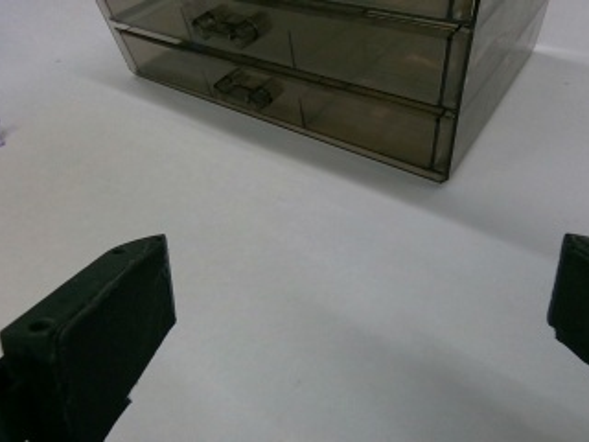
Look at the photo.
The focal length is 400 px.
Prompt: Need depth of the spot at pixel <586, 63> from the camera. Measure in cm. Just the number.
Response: 22.1

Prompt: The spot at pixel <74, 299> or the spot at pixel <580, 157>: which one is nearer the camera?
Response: spot at pixel <74, 299>

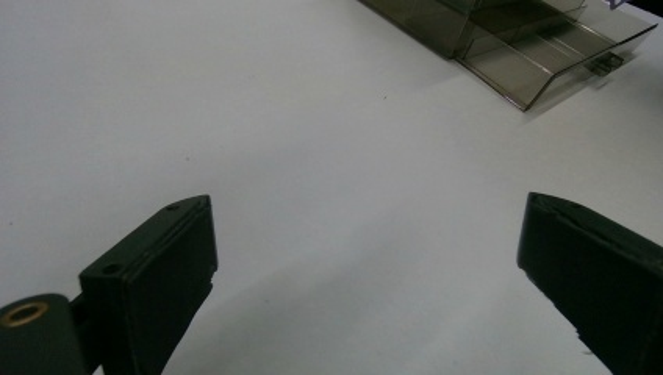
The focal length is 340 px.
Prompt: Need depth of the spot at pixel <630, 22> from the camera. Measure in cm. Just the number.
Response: 34.9

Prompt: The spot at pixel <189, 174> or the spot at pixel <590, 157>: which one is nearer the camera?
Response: spot at pixel <189, 174>

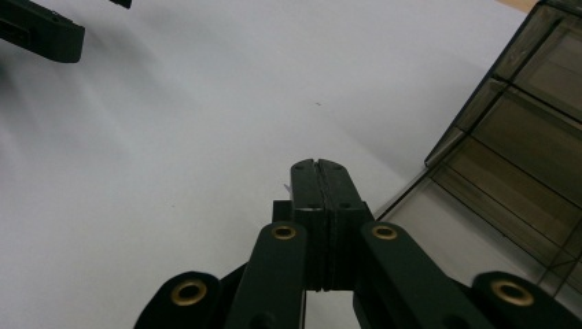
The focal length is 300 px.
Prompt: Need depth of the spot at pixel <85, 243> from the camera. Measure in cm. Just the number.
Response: 15.5

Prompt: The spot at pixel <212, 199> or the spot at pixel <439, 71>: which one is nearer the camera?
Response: spot at pixel <212, 199>

